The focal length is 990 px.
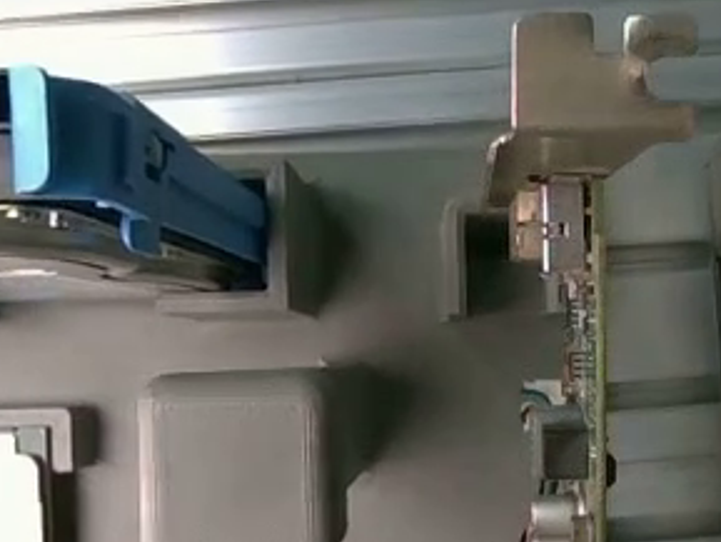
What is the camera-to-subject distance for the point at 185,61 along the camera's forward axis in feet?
1.001

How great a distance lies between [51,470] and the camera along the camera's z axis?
0.283m

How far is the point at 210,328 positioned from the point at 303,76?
0.079 meters

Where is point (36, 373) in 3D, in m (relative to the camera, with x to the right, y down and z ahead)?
(-0.092, 0.030, 0.296)

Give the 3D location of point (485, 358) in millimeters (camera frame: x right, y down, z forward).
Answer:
(36, 25, 281)

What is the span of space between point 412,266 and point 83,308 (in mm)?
96

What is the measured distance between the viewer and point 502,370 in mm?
280

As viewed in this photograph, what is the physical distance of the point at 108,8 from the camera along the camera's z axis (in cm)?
30.9

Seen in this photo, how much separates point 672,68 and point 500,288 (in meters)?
0.083

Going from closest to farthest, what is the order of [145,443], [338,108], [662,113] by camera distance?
[662,113] < [145,443] < [338,108]

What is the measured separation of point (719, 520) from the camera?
27.3 cm

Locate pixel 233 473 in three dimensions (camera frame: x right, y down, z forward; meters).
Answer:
(-0.018, 0.030, 0.145)

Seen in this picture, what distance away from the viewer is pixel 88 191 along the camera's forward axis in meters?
0.140

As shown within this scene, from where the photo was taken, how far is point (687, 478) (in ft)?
0.903

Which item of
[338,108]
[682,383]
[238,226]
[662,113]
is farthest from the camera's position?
[338,108]

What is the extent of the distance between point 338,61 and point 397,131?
1.07 inches

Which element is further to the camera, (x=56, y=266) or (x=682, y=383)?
(x=682, y=383)

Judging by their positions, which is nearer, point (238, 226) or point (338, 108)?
point (238, 226)

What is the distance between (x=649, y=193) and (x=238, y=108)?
12.4 centimetres

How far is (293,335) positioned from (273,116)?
2.57 inches

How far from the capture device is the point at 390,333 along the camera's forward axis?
286 mm

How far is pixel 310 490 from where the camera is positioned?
144 millimetres
